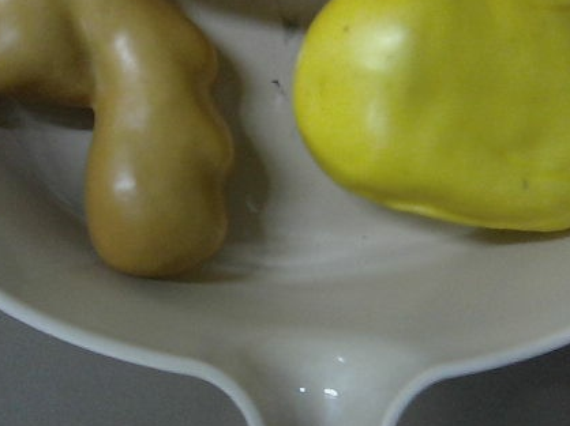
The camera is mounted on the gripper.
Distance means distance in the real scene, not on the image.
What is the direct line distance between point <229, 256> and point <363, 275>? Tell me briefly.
I get 0.039 m.
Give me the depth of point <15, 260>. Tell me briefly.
Point <15, 260> sits about 0.147 m away.
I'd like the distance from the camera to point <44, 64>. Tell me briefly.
Point <44, 64> sits about 0.158 m away.
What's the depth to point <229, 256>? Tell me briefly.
Point <229, 256> sits about 0.185 m away.
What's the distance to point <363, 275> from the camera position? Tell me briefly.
Point <363, 275> sits about 0.180 m away.
